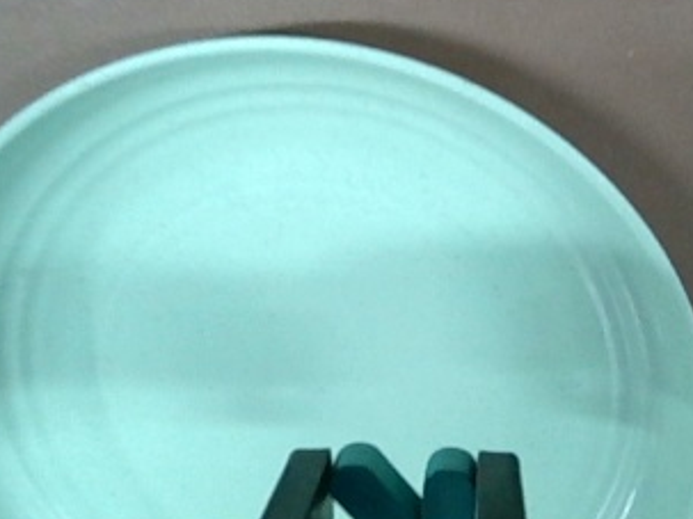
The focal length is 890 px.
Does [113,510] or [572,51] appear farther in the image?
[113,510]

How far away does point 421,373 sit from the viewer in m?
0.233

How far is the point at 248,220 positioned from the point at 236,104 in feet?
0.104

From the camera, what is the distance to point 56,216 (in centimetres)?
22.6

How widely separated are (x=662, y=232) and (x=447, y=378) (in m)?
0.067

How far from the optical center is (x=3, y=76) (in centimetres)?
22.6

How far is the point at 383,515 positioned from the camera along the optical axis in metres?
0.151

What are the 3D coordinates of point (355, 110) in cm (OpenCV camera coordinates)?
(0.2, -3.4, 20.1)

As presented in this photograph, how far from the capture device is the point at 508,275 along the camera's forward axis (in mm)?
217

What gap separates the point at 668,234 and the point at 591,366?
1.53 inches

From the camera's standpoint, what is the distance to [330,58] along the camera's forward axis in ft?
0.611

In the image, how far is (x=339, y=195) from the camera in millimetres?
217

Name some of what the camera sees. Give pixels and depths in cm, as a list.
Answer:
- green plate [131, 254]: 23.2 cm

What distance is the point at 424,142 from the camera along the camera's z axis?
8.01 inches

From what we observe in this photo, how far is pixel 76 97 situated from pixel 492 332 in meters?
0.113

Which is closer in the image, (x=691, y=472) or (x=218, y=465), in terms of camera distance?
(x=691, y=472)

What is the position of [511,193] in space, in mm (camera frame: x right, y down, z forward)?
(39, -16, 205)

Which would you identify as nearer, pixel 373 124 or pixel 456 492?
pixel 456 492
